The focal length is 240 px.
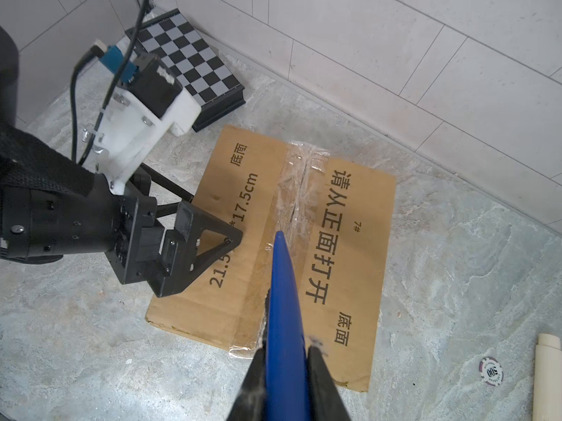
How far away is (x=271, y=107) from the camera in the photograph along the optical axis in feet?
1.737

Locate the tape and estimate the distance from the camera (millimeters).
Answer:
(297,190), 259 millimeters

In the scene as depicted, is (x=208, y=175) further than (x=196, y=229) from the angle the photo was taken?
Yes

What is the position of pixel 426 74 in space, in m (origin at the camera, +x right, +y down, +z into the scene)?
(0.251, -0.218, 0.423)

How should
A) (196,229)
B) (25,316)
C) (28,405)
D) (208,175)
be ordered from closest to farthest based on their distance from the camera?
(196,229) < (208,175) < (28,405) < (25,316)

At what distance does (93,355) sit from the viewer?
347mm

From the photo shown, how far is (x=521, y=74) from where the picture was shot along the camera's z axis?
358mm

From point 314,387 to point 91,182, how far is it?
159mm

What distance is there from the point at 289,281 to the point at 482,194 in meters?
0.577

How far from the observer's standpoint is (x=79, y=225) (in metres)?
0.157

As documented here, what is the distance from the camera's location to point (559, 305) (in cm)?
43.0

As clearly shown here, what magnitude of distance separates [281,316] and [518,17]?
468mm

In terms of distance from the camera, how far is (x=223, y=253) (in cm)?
21.9

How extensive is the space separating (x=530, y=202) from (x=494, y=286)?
195mm

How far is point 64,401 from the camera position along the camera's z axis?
32.5 centimetres

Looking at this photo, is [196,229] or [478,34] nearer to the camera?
[196,229]

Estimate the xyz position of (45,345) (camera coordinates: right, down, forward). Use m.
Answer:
(-0.357, 0.191, 0.346)

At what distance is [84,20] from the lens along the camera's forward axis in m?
0.543
